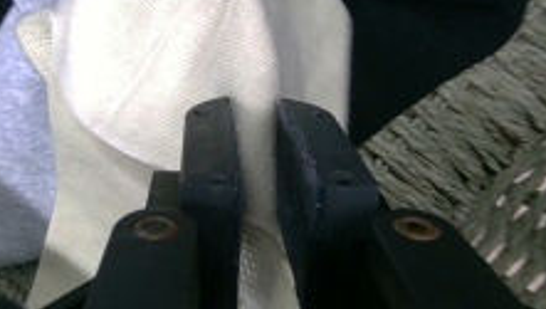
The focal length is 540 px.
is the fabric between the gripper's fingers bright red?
no, the fabric between the fingers is whitish.
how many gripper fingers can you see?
two fingers
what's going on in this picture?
a dark two-fingered gripper is positioned over a piece of whitish fabric, with other cloth and a woven surface around it.
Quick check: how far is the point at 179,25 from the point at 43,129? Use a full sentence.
Taking depth into account, the point at 179,25 and the point at 43,129 are 7.1 cm apart.
